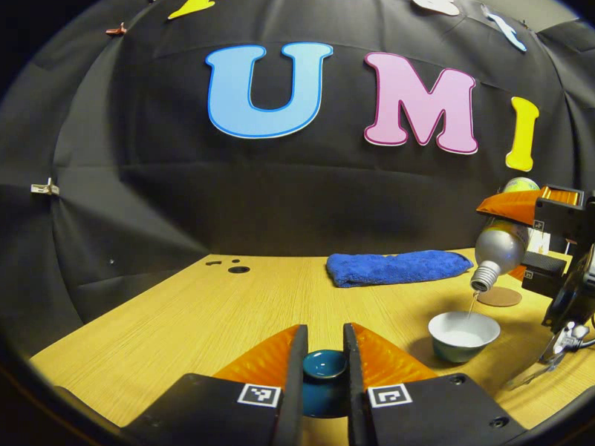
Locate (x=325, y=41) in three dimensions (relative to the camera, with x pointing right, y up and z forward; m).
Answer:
(0.058, 0.563, 0.467)

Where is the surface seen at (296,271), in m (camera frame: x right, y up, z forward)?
(-0.005, -0.134, 0.572)

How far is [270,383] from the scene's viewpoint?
0.247 ft

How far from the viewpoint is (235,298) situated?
0.39 metres

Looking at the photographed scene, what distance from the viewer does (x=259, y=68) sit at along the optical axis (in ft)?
1.60

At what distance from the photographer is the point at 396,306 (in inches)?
13.75

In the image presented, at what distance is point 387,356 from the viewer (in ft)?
0.30

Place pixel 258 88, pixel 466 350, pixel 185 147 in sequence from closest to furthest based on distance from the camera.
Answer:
pixel 466 350
pixel 258 88
pixel 185 147

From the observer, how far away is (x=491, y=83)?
18.17 inches

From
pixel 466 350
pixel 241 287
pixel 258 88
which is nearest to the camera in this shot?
pixel 466 350

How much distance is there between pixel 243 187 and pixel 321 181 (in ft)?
0.66

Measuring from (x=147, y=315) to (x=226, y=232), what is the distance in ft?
1.26

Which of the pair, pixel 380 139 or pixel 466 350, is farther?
pixel 380 139

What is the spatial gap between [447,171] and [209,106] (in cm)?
68.6

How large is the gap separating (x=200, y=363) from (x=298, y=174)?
0.51 metres

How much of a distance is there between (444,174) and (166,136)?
78.9 centimetres

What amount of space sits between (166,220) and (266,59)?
22.49 inches

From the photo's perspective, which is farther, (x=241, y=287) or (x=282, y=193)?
(x=282, y=193)

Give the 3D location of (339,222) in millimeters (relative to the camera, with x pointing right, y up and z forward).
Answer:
(111, 2, 629)

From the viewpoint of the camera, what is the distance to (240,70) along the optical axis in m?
0.48

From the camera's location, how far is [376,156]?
1.869 feet

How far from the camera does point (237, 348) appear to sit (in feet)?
0.78

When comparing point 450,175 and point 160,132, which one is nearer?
point 160,132
